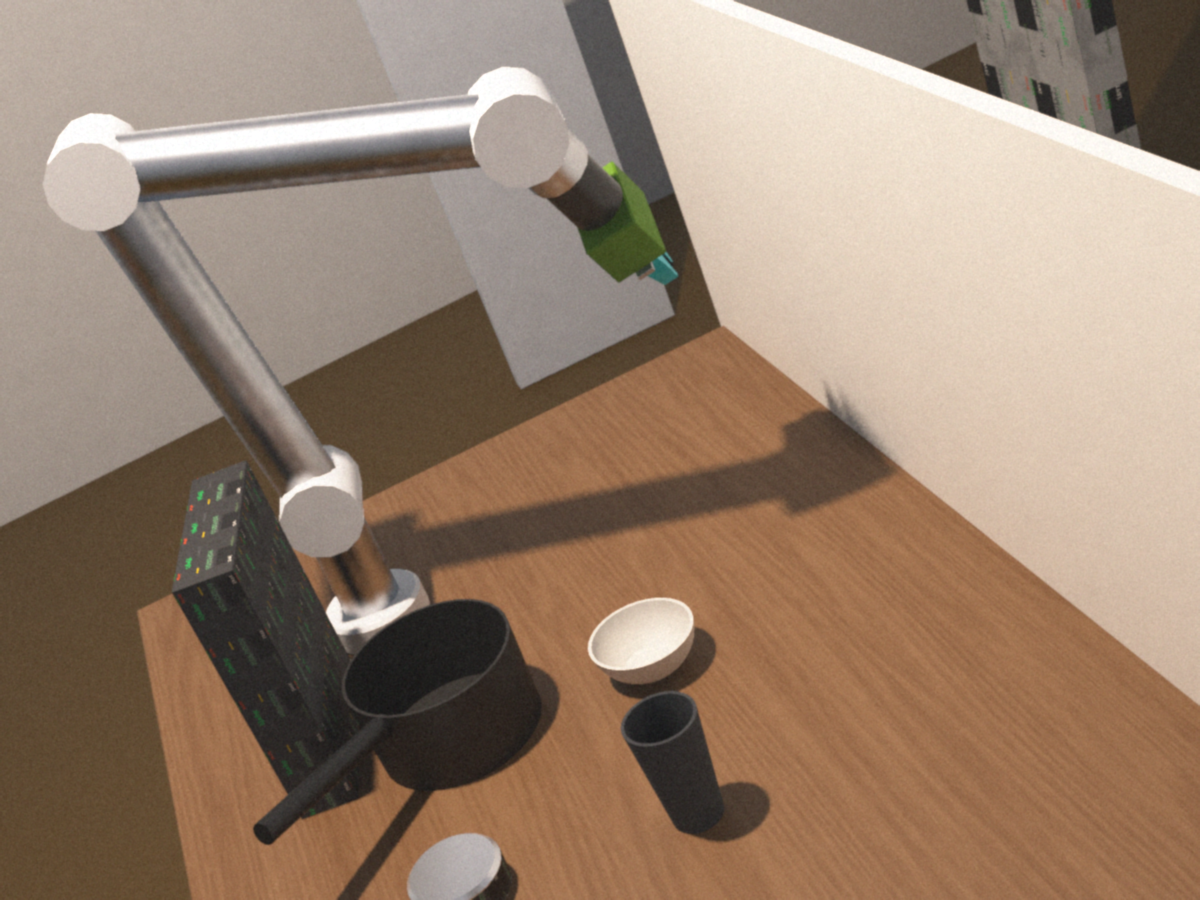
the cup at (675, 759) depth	1.36 m
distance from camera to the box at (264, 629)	1.51 m
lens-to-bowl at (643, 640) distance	1.65 m
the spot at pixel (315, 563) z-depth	2.02 m
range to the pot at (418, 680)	1.70 m
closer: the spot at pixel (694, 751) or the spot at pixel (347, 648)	the spot at pixel (694, 751)
